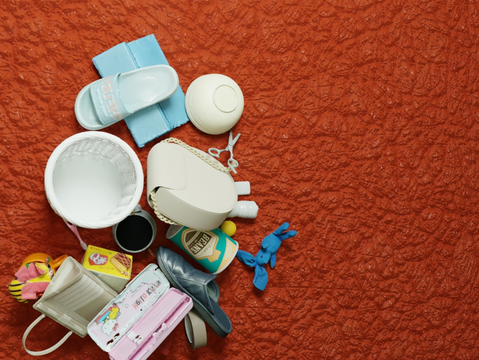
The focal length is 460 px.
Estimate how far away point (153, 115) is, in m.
1.049
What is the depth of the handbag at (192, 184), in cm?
103.1
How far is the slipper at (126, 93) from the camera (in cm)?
101.6
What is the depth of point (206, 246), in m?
1.043
